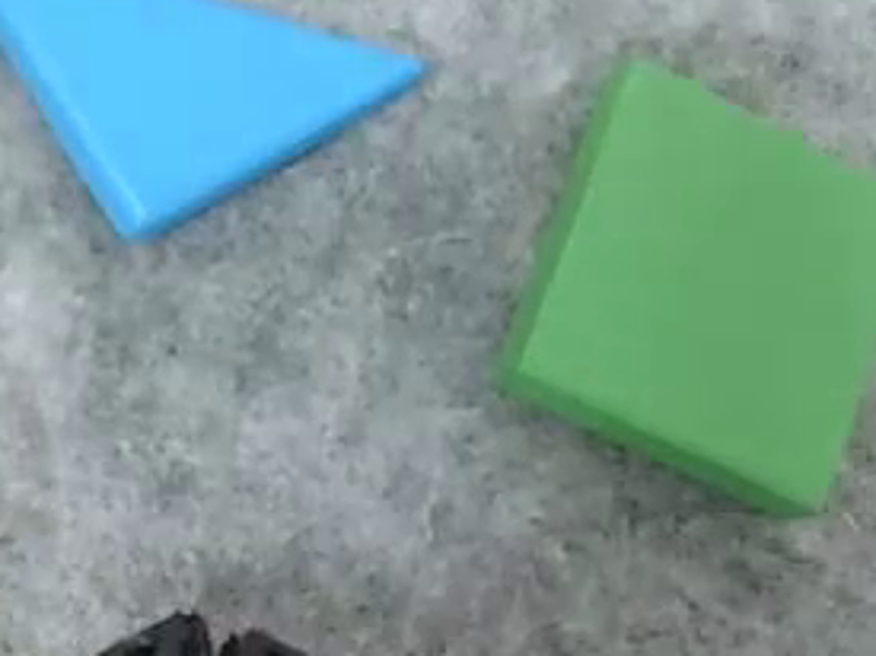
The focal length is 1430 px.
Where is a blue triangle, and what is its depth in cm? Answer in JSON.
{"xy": [167, 84], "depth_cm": 13.6}
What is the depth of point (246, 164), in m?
0.14
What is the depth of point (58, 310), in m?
0.14
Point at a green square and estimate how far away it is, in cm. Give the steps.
Position in the image: (711, 278)
Opposite edges: (648, 454), (784, 128)
Span in the image = sqrt((784 - 648)**2 + (454 - 128)**2) = 353 px
Real span ~ 3.6 cm
Depth = focal length * real span / span in the image = 1430 * 3.6 / 353 = 14.6 cm
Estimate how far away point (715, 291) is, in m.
0.14
